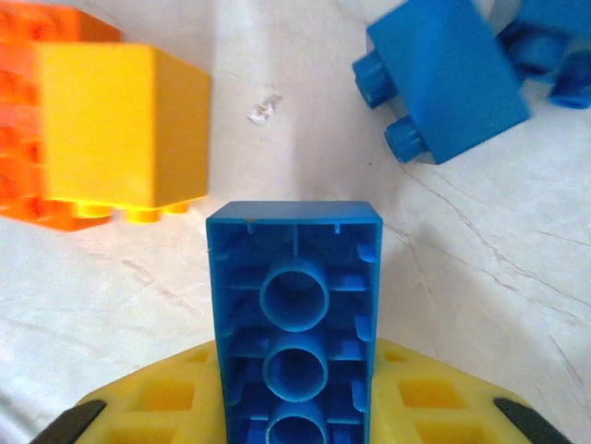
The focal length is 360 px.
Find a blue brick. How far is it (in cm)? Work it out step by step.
Pixel: (294, 265)
Edges: (214, 322), (376, 322)
Apparent span = 376 - 214 = 162 px
Actual span: about 3.2 cm
Depth = focal length * actual span / apparent span = 360 * 3.2 / 162 = 7.1 cm
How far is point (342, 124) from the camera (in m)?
0.106
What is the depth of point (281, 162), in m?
0.112
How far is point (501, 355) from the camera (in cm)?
10.8
